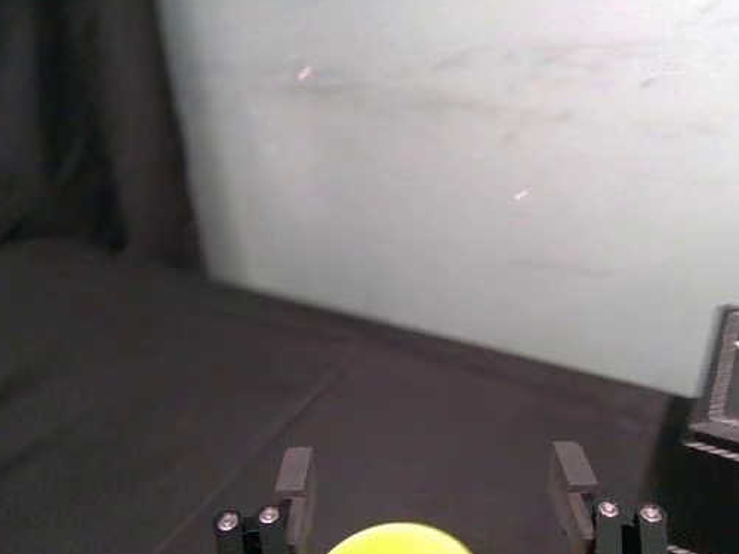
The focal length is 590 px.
> What's the depth to the spot at pixel (49, 3)? Round it. Spell it out.
Seventy-six centimetres.
> So how much further back is the spot at pixel (264, 154) than the spot at pixel (471, 43), then? Round it. Spell it out.
Twenty-six centimetres.
> How far away from the viewer does the spot at pixel (431, 211) sit? Round it. Spell it out.
Seventy-nine centimetres.
> Okay, the spot at pixel (276, 231) versus the spot at pixel (596, 378): which one's closer to the camera?
The spot at pixel (596, 378).
> Find the distance between the spot at pixel (276, 231) and the spot at pixel (596, 378). Round it. Spell it out.
Sixty-five centimetres.
> The spot at pixel (471, 43) and the spot at pixel (49, 3): distance? Round it. Spell it out.
Fifty-four centimetres.
